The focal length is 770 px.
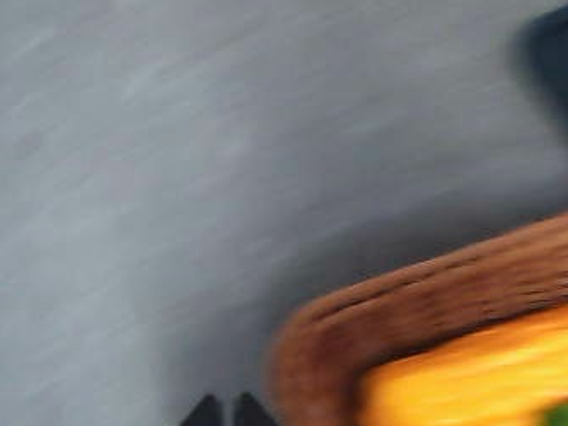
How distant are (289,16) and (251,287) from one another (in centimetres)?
17.7

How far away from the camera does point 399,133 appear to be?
0.424m

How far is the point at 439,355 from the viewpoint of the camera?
0.308 metres

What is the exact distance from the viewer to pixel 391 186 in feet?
1.346

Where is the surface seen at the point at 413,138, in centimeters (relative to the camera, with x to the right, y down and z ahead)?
(6.9, -4.0, 42.0)

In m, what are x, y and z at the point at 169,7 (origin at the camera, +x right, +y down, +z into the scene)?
(-0.074, -0.133, 0.499)

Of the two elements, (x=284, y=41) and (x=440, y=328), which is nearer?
(x=440, y=328)

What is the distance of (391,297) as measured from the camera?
317 mm

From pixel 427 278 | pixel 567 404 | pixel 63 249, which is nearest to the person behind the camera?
pixel 567 404

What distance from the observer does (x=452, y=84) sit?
43.1 cm

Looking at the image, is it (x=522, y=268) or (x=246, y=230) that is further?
(x=246, y=230)

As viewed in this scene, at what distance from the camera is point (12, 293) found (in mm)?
427

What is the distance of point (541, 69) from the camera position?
1.379 ft

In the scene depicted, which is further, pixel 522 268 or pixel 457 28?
pixel 457 28

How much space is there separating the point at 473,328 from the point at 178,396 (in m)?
0.147

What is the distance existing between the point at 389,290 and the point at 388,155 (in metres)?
0.121

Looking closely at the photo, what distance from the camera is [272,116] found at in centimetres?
44.6

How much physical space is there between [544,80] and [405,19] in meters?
0.088

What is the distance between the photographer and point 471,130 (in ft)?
1.365

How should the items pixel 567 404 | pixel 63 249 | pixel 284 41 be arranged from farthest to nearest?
pixel 284 41
pixel 63 249
pixel 567 404

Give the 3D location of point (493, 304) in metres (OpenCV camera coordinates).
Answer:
(0.087, 0.038, 0.330)

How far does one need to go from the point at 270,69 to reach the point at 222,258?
12.3 centimetres

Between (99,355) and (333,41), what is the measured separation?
22.4 cm
